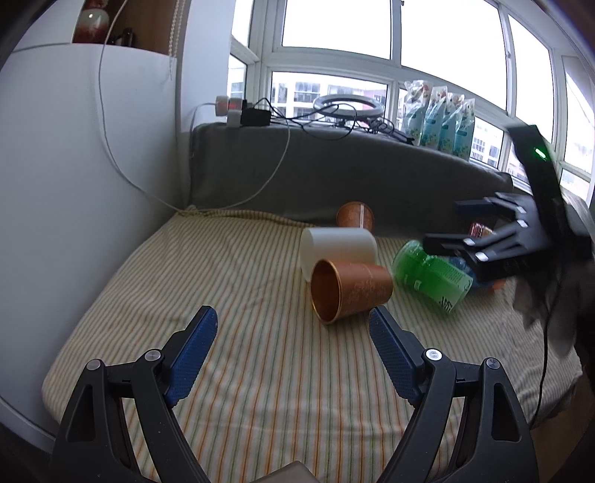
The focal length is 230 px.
In three-dimensional space, how far apart are the green bottle seen at (430, 275) and the grey backrest seen at (409, 187)? Give it in cm. 26.6 cm
Which sits in front relative to the camera, the green bottle or the striped cushion? The striped cushion
Figure out the length of the orange cup seen at (344, 289). Give it in cm. 10.0 cm
